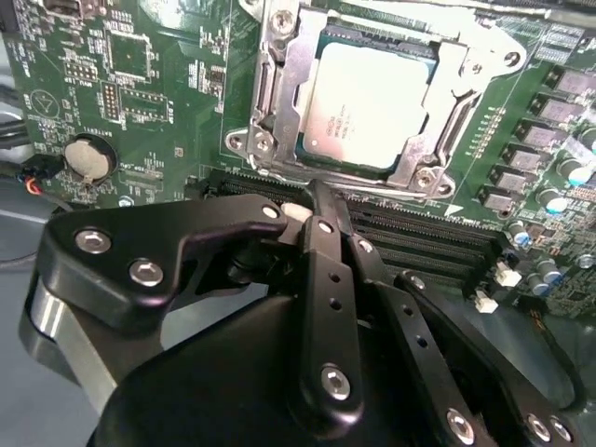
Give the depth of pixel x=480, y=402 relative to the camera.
Approx. 90 millimeters.

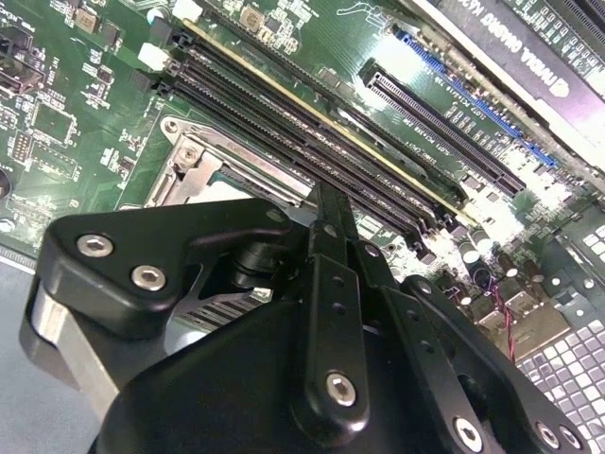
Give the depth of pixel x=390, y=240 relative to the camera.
Approx. 203 millimeters.

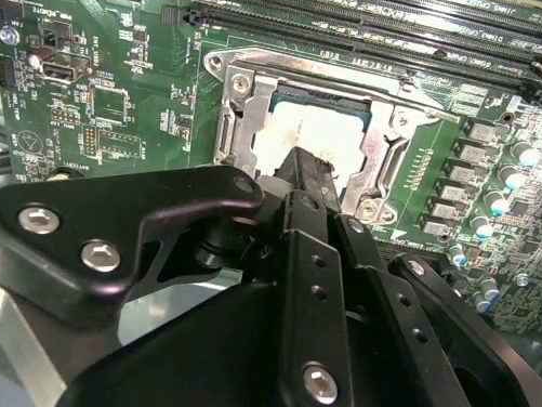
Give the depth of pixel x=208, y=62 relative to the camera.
Approx. 179 millimeters.

